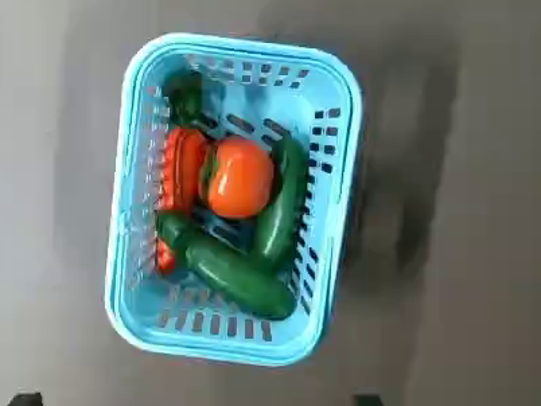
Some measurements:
[request] distance camera the tomato at (237, 180)
[mm]
[reply] Roughly 513 millimetres.
[request] Tell me the distance from the viewpoint to the light-blue shopping basket at (242, 51). [mm]
[reply] Roughly 431 millimetres.
[request] From this vantage point, how far off is pixel (428, 270)? [mm]
[reply] Roughly 619 millimetres.
